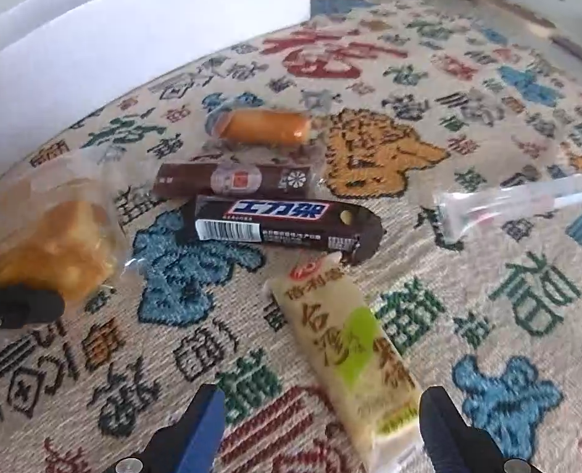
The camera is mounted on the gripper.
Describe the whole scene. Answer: Several packaged items, mostly snacks, lie on a cream cloth covered in colourful woven characters and figures. A cream packet with a green patch is nearest, between two dark gripper fingers, with a dark wrapped bar and other wrapped items behind it. A clear bag with something golden-yellow is on the left, and a slim clear packet is on the right.
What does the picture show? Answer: It shows a gripper over a patterned cloth with various wrapped snacks spread out on it.
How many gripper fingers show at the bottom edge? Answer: Two gripper fingers show at the bottom edge.
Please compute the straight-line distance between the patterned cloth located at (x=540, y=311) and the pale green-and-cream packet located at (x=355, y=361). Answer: 10.8 cm.
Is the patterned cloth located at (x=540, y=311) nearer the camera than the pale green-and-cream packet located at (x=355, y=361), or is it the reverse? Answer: The pale green-and-cream packet.
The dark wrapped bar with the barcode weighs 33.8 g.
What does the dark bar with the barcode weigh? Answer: The dark bar with the barcode weighs 33.8 g.
